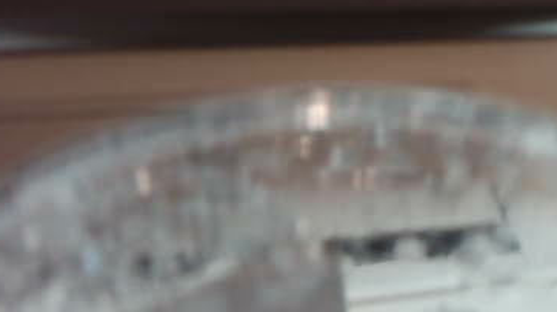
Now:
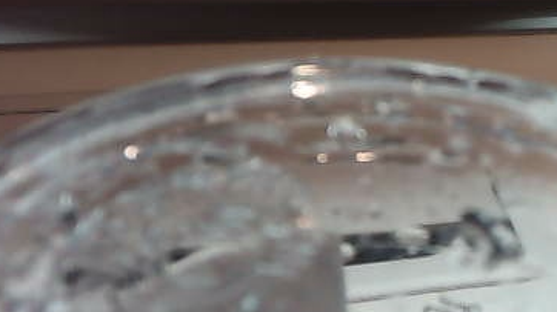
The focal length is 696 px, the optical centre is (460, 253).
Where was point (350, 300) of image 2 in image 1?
[351, 303]
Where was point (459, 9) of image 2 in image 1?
[460, 16]
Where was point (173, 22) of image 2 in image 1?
[176, 28]
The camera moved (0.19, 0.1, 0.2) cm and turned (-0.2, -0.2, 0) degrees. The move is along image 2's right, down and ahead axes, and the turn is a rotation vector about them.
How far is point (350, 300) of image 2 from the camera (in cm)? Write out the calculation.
In image 1: (351, 303)
Lens distortion: small
Corrected for the turn = (351, 303) rotated by (0.2, 0.2, 0) degrees = (354, 301)
Disparity in x = 354 - 350 = 4 px, too small to triangulate
Depth by eye ≈ 20.1 cm
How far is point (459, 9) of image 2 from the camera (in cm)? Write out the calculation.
In image 1: (460, 16)
Lens distortion: small
Corrected for the turn = (460, 16) rotated by (0.2, 0.2, 0) degrees = (462, 13)
Disparity in y = 13 - 9 = 4 px, too small to triangulate
Depth by eye ≈ 31.9 cm
